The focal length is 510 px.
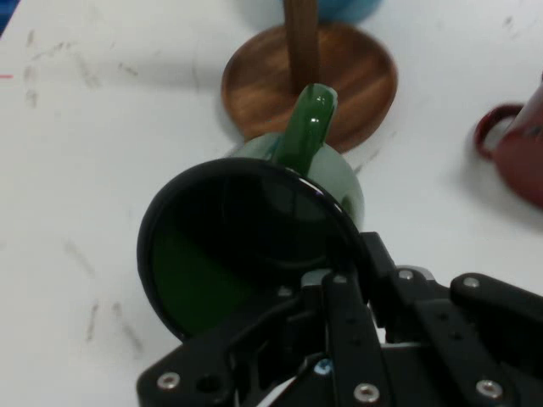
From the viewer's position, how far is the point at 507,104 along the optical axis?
0.399m

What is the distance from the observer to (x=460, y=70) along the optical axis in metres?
0.439

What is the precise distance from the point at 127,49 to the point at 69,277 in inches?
9.19

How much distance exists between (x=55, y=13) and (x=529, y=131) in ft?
1.482

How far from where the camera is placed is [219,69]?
464 mm

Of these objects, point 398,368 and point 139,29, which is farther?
point 139,29

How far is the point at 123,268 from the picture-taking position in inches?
14.12

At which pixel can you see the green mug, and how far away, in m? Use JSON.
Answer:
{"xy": [247, 247], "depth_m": 0.249}

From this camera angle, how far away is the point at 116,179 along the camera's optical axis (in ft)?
1.321

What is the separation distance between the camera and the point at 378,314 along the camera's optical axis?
16.3 centimetres

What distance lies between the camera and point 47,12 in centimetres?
52.2

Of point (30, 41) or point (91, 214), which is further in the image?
point (30, 41)

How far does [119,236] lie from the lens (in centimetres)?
37.3

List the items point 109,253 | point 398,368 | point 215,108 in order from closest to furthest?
point 398,368, point 109,253, point 215,108

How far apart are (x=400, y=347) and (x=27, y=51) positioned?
1.616 feet

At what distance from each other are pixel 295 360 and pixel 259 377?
16 mm

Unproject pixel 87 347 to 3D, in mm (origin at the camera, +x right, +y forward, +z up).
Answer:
(-117, 330, -92)

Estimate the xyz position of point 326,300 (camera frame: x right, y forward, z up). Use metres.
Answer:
(0.014, 0.137, -0.026)
